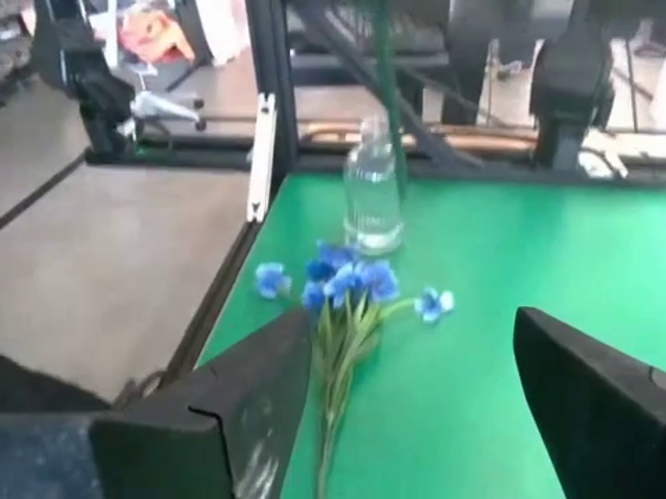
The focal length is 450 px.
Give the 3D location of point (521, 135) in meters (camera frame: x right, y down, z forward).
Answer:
(0.280, -0.170, 0.644)

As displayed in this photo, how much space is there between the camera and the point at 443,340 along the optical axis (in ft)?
1.220

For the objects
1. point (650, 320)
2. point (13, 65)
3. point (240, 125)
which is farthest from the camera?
point (13, 65)

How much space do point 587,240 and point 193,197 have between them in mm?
1999

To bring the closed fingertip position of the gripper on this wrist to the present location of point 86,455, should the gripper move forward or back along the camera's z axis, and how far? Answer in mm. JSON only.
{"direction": "back", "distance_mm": 71}

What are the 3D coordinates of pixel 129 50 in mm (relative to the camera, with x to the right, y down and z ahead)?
(-1056, -1042, 2445)

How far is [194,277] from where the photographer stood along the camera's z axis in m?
1.744

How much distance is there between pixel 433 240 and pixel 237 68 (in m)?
3.656

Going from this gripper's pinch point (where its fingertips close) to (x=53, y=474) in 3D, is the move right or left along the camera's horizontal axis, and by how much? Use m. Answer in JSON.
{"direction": "left", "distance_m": 0.043}

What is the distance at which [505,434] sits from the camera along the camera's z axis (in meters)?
0.303

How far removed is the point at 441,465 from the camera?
11.43 inches

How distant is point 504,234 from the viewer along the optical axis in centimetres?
48.2

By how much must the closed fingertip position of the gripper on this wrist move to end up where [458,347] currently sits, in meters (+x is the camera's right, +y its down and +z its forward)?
(0.084, 0.062, 0.258)

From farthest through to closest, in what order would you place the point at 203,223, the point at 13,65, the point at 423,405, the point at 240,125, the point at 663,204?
1. the point at 13,65
2. the point at 240,125
3. the point at 203,223
4. the point at 663,204
5. the point at 423,405

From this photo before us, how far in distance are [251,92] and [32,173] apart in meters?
1.467

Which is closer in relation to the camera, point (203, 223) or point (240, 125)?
point (203, 223)

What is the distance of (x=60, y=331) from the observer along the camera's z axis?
1.563m

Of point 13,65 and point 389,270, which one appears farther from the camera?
point 13,65

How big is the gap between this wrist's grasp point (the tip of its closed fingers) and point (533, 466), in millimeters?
244

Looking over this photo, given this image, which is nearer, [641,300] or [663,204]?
[641,300]

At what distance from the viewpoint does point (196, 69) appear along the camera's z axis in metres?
3.726

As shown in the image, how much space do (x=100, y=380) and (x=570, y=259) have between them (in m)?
1.389

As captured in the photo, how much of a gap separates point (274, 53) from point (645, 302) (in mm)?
466

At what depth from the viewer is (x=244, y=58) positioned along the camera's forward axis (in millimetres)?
3899

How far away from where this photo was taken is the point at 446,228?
499mm

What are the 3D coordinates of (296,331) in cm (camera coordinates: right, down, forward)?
(-0.7, 1.6, 9.0)

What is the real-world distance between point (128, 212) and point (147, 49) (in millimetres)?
921
